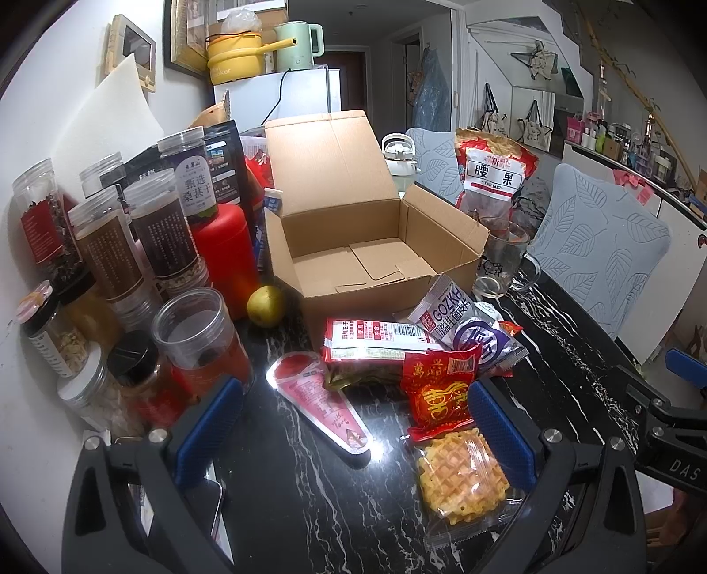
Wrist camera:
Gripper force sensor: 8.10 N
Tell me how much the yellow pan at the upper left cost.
Can't tell from the photo
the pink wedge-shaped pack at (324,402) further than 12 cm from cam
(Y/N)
Y
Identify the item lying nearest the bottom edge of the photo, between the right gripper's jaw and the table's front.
It is a golden waffle-like snack in a clear wrapper.
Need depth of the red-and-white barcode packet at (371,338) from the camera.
It's roughly 26.8 cm from the lens.
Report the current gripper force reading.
8.10 N
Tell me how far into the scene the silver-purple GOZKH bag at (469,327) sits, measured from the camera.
That's 25.4 cm.
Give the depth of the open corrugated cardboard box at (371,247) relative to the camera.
It's about 51.1 cm away.
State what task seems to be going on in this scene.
Packing or unpacking packaged snacks
